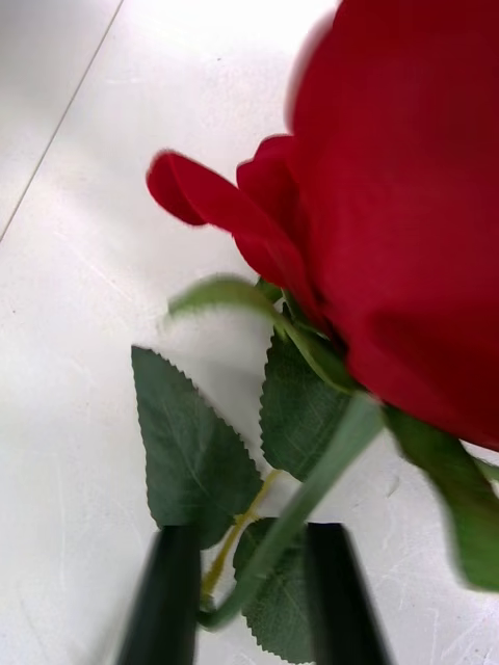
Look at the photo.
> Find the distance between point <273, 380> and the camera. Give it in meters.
0.101 m
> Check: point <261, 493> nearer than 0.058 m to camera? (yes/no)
No
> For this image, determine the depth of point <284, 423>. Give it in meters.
0.099 m
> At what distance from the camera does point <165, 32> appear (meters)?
0.095 m
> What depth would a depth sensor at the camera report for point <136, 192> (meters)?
0.103 m
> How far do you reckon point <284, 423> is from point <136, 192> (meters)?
0.068 m
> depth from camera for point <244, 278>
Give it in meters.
0.099 m
